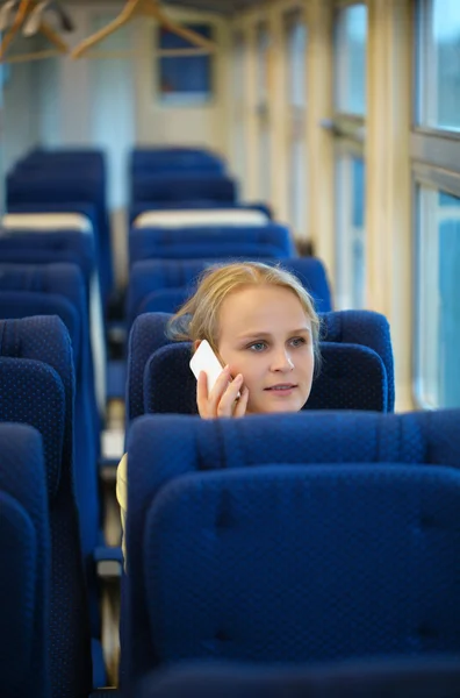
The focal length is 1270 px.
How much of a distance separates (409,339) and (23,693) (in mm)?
2954

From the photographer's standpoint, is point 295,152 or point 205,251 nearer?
point 205,251

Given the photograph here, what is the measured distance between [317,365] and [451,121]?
69.6 inches

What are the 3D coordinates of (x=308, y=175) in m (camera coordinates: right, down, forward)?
(0.41, -0.91, 6.64)

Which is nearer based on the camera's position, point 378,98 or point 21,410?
point 21,410

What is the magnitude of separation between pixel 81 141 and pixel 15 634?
36.6 feet

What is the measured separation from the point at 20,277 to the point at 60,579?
1.28 metres

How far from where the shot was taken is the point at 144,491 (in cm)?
149

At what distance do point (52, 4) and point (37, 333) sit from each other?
4240 millimetres

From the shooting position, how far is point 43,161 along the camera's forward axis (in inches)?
362

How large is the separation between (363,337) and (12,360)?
672mm

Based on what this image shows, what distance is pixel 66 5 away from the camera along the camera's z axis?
34.8 ft

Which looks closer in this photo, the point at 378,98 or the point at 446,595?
the point at 446,595

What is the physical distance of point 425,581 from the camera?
1.51m

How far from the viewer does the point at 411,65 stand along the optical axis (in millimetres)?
4262

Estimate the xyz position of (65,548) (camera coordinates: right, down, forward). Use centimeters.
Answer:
(-29, 35, 225)

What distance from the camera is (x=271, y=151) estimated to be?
8914mm

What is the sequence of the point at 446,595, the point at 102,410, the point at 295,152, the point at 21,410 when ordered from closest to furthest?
the point at 446,595 → the point at 21,410 → the point at 102,410 → the point at 295,152

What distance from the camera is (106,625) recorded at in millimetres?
3371

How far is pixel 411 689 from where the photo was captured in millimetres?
1062

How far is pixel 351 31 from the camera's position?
5902 millimetres

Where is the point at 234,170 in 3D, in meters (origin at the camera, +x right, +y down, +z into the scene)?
(0.04, -1.62, 11.48)

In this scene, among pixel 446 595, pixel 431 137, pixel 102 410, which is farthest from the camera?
pixel 102 410
